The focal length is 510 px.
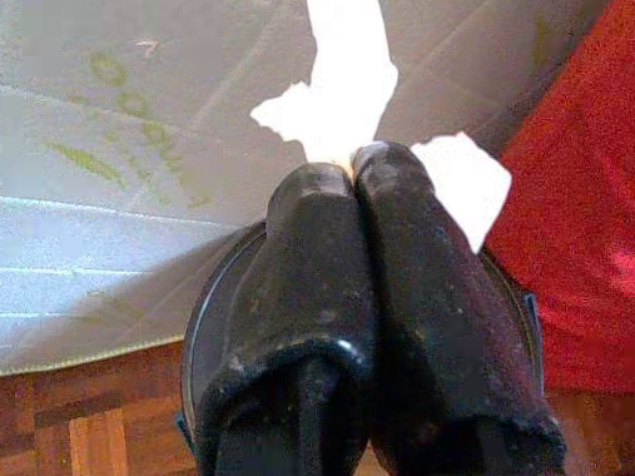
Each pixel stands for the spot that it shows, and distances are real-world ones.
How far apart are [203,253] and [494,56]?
0.316 m

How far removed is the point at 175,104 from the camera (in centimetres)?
30.0

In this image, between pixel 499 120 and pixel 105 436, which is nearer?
pixel 499 120

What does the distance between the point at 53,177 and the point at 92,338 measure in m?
0.404

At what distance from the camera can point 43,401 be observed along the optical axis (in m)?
0.754

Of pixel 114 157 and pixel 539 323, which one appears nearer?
pixel 114 157

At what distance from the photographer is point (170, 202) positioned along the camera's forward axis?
1.312ft

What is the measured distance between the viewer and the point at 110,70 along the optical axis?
0.872 ft

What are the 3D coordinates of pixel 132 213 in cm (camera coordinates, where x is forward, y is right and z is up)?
(40.1, -14.3, 1.9)

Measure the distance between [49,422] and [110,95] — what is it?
0.641 meters

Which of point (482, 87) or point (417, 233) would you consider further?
point (482, 87)

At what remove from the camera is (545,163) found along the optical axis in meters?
0.329

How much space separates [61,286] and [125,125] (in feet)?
0.842

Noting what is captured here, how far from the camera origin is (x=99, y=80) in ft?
0.886

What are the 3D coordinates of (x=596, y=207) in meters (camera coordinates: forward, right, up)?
(0.313, 0.177, 0.019)

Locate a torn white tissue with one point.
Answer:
(346,62)

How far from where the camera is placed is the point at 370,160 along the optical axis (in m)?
0.090

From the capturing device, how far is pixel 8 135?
0.957 feet
